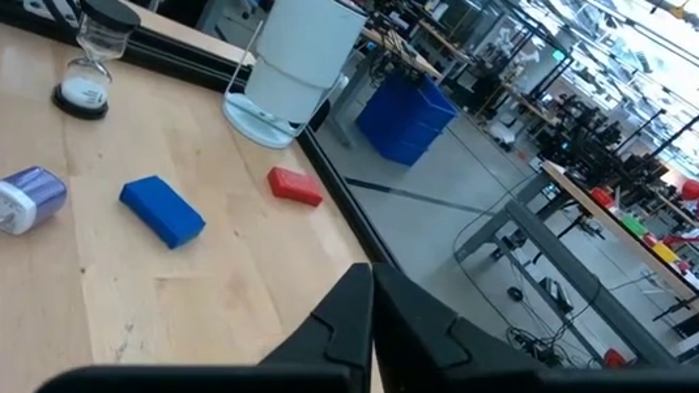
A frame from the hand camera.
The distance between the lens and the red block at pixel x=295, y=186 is 481 mm.
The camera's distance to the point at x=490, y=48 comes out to 5047 mm.
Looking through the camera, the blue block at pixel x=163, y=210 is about 327 mm away.
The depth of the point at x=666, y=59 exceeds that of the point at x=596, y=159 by 1539 mm.
